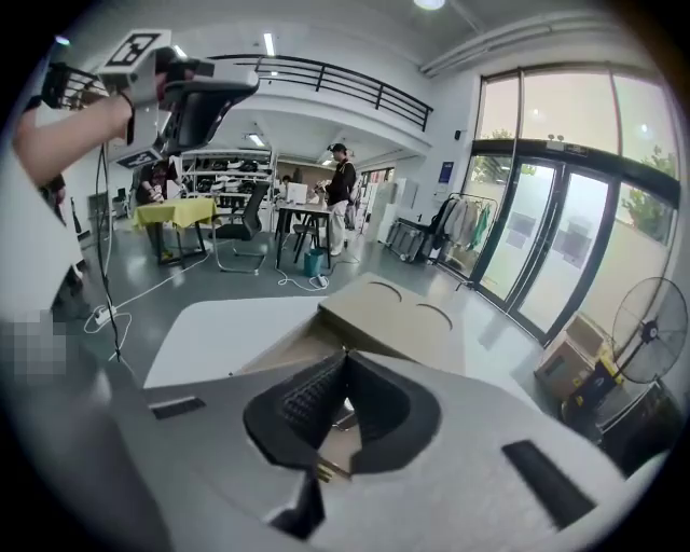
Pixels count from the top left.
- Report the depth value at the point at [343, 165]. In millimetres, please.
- Approximately 2160 millimetres.
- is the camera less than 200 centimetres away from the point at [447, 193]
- no
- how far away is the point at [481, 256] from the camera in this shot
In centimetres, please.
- Maybe 235.5 centimetres.
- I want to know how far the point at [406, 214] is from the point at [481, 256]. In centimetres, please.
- Looks like 203.7 centimetres.
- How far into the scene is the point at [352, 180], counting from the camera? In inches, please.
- I'd estimate 86.3 inches.
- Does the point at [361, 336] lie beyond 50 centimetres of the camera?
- no
